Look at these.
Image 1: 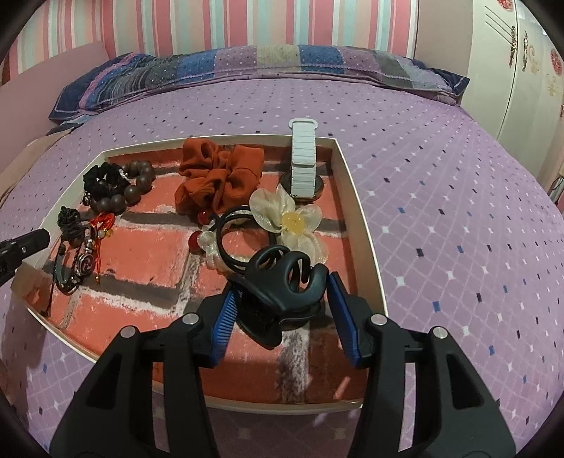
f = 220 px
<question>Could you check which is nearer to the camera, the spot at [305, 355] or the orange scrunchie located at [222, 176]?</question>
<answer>spot at [305, 355]</answer>
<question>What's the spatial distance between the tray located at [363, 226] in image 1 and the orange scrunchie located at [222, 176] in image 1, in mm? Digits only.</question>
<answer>108</answer>
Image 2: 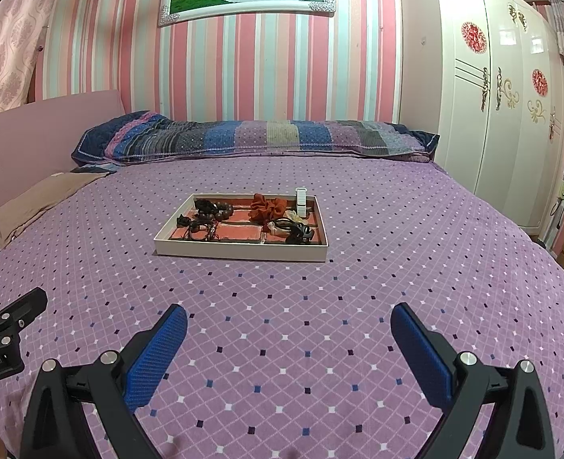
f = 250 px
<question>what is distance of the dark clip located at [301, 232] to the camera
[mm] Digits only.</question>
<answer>470</answer>
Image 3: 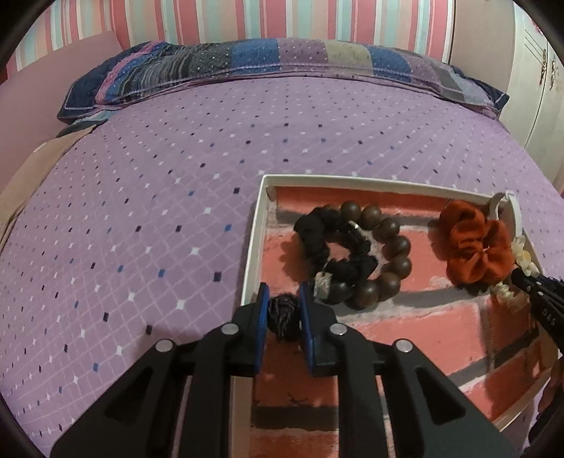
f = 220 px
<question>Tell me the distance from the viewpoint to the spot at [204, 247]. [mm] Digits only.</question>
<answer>181</answer>
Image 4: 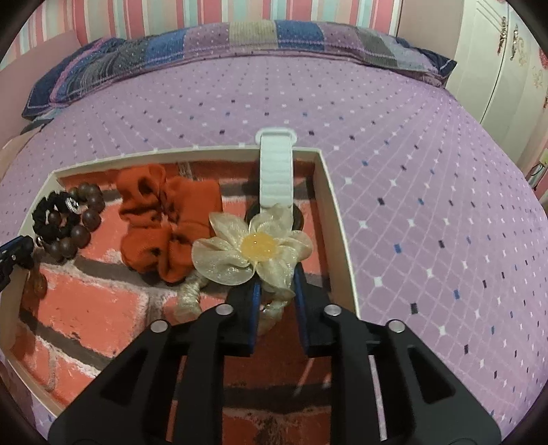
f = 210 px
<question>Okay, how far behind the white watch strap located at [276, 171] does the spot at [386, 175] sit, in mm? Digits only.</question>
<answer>74</answer>
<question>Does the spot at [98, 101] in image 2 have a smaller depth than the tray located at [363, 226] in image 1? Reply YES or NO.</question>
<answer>NO</answer>
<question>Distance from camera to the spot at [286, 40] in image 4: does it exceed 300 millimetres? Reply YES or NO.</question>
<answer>YES</answer>
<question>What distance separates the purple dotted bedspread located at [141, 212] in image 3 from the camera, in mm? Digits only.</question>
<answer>215</answer>
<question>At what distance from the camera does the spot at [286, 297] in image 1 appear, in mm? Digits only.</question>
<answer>95</answer>
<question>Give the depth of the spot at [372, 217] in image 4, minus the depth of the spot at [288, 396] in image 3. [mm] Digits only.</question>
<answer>62</answer>
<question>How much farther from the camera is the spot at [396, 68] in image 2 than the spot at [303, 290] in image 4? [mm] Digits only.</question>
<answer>1383</answer>
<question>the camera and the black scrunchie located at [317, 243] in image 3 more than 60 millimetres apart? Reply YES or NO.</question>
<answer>YES</answer>
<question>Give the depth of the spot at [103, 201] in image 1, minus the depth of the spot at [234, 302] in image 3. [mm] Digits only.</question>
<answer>26</answer>
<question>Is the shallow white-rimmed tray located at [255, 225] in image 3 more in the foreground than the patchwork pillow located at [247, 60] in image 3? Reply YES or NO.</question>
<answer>YES</answer>
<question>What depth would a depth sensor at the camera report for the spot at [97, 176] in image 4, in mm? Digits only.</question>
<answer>171</answer>
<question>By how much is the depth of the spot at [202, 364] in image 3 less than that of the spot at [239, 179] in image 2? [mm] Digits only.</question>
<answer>798</answer>
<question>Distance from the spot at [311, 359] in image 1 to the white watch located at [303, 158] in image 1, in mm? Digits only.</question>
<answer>153</answer>
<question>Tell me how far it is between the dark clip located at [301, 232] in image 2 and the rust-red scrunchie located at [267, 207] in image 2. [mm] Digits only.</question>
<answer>121</answer>
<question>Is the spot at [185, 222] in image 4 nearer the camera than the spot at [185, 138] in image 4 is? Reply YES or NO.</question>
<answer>YES</answer>
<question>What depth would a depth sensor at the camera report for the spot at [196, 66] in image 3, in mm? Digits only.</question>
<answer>561</answer>
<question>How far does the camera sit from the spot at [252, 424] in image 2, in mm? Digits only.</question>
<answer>188</answer>
